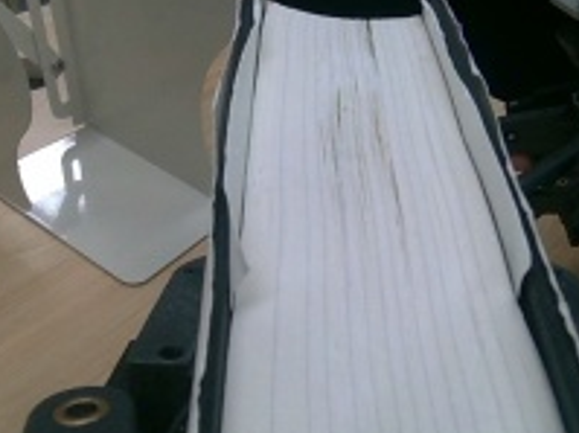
Which object, the spot at pixel (551, 231) or the spot at pixel (536, 196), has more distance to the camera?

spot at pixel (551, 231)

How far away from the viewer does the spot at pixel (123, 245) sit (inches)? Digits only.

14.3

Estimate the camera's range to the spot at pixel (53, 280). [inches] Digits only.

13.4

In the actual world, the spot at pixel (10, 129) is how far from the spot at pixel (536, 196) (inches)? Digits only.

9.7

hey which is further back, the spot at pixel (181, 248) or the spot at pixel (10, 129)

spot at pixel (181, 248)

Tell me the distance from the viewpoint to the spot at pixel (97, 274). [inches] Digits only.

13.7

dist the spot at pixel (123, 245) to the spot at pixel (551, 231) (inches)? Digits only.

10.8

Judging from the image, how far is the spot at pixel (53, 280) from the spot at pixel (97, 274) (inches)? Digits only.

0.9

